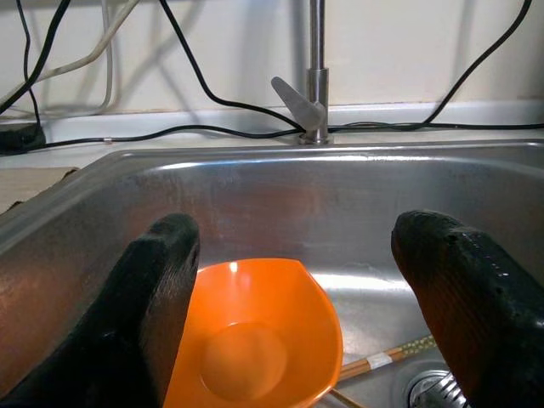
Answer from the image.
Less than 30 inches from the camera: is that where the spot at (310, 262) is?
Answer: yes
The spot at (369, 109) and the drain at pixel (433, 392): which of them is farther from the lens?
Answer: the spot at (369, 109)
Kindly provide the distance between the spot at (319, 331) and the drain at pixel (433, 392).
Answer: 5.0 inches
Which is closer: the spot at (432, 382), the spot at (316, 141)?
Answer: the spot at (432, 382)
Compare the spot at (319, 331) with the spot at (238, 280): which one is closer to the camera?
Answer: the spot at (319, 331)
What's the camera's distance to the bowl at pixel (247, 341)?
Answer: 14.5 inches
